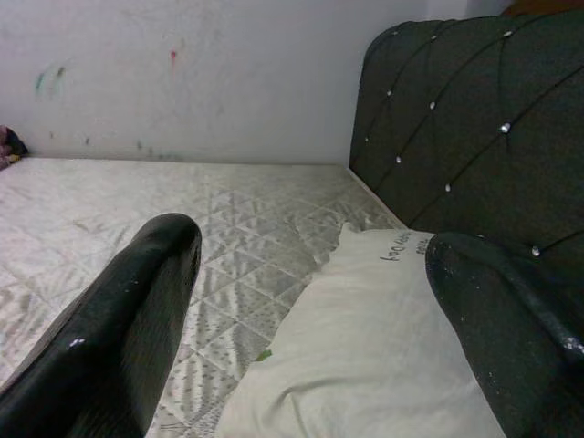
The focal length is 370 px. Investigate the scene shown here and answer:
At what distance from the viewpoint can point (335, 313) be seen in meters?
0.516

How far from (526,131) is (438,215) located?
0.312 metres

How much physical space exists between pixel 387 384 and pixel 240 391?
179 mm

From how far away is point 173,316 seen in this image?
85mm

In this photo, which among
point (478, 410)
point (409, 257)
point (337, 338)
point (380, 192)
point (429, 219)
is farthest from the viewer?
point (380, 192)

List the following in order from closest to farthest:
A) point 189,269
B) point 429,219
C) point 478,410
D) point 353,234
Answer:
1. point 189,269
2. point 478,410
3. point 353,234
4. point 429,219

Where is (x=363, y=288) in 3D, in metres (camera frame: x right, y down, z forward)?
(0.105, 0.105, 0.554)

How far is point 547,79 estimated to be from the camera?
0.642 m

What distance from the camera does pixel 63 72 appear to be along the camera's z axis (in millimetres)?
1318

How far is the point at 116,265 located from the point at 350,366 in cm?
40.4

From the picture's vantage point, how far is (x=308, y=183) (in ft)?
4.492

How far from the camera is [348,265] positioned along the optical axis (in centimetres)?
65.1

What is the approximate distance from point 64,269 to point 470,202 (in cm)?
89.9

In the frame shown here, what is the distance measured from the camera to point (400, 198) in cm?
114.0

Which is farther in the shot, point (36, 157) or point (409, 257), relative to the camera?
point (36, 157)

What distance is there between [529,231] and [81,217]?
105.5 centimetres

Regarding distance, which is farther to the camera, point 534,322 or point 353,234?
point 353,234

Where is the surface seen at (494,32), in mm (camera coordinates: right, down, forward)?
(437, -406, 804)

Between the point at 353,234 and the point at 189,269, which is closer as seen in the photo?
the point at 189,269

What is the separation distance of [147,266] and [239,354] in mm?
599

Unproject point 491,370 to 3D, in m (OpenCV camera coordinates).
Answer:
(0.041, 0.032, 0.077)

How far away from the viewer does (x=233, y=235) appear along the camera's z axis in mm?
984

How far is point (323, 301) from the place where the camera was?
0.551 metres
